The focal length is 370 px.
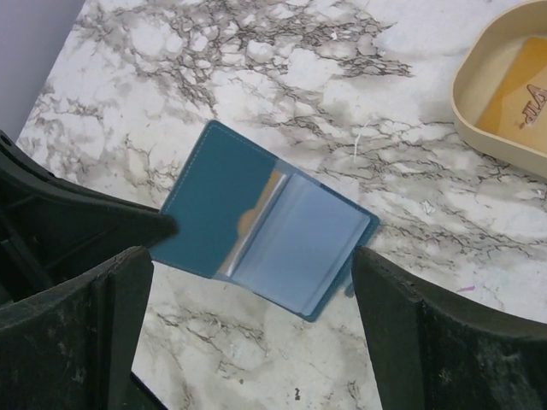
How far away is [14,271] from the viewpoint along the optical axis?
0.19 metres

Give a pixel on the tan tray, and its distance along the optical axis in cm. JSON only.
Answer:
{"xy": [497, 149], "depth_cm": 25.6}

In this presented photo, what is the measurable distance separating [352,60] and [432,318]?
31.7cm

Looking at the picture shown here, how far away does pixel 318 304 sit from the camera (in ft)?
0.93

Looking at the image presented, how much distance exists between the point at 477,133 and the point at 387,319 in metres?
0.19

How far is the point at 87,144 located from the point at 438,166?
0.44 meters

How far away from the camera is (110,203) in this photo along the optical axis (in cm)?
22.3

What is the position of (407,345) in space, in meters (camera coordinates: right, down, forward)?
(0.033, 0.035, 0.092)

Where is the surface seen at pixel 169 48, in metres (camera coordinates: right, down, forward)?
(-0.133, -0.200, 0.469)

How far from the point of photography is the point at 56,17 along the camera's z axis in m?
0.61

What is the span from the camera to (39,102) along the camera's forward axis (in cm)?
58.2

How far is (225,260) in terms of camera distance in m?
0.26

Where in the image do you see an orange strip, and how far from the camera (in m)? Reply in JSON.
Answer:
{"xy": [261, 200], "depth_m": 0.250}

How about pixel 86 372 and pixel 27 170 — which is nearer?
pixel 86 372

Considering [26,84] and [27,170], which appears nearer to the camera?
[27,170]

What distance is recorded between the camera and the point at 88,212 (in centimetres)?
21.6

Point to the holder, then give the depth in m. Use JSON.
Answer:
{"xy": [267, 231], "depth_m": 0.257}

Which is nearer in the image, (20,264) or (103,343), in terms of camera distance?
(103,343)

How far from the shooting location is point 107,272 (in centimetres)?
10.9

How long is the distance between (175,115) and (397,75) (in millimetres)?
251
